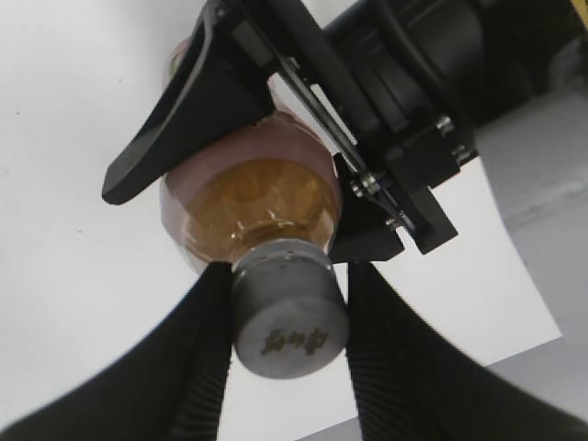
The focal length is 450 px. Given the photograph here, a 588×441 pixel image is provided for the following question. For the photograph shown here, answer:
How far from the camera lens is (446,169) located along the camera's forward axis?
0.129m

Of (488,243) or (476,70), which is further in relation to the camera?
(488,243)

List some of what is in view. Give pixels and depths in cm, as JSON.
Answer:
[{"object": "cap", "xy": [290, 316], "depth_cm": 10.4}]

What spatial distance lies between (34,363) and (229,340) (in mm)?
318

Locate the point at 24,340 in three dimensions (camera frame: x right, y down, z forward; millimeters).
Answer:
(-203, 102, 339)

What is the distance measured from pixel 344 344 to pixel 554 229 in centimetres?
5.5

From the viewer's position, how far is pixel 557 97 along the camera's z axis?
82 millimetres

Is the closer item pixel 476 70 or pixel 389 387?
pixel 389 387

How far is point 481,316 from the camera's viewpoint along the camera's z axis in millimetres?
474

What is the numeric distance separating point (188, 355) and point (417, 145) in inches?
3.15

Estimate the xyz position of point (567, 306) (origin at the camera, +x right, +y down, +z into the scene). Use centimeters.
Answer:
(6.1, 2.3, 10.2)

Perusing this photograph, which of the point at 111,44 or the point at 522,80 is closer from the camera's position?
the point at 522,80

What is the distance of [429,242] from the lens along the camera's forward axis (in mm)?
199

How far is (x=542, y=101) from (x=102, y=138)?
26.3 centimetres

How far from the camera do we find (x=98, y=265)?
326 mm

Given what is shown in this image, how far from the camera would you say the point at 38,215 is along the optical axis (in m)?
0.297

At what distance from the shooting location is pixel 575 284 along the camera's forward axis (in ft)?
0.312

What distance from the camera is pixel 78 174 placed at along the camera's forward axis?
29.2 centimetres
